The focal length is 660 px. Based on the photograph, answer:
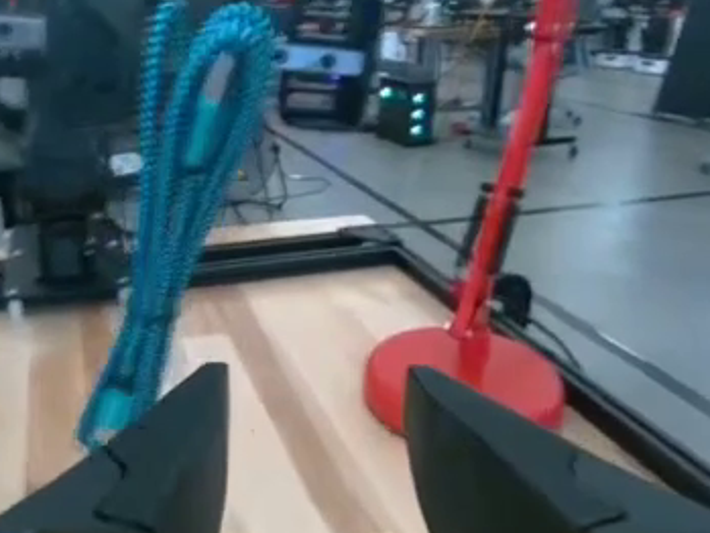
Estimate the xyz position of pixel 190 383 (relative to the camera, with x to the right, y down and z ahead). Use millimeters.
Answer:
(-24, 17, 94)

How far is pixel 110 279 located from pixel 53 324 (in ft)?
0.255

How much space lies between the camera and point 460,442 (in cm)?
8.5

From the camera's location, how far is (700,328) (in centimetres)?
254.1

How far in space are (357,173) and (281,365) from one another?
145.60 inches

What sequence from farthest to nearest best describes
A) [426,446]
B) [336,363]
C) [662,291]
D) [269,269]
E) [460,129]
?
[460,129], [662,291], [269,269], [336,363], [426,446]

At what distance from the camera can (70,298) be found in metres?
0.617

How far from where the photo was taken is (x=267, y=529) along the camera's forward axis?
1.253ft

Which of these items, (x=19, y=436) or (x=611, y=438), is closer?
(x=19, y=436)

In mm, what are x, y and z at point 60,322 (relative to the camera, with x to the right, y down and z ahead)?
(-279, 53, 589)

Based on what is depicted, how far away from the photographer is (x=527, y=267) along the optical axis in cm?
297.3

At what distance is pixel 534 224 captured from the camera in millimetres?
3517

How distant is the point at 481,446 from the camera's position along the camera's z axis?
0.080 metres

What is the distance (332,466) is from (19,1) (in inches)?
13.15

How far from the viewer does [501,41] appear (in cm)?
478.7

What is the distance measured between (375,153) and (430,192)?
0.945 metres

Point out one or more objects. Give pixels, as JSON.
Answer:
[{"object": "cable", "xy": [184, 175]}]

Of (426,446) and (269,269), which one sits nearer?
(426,446)
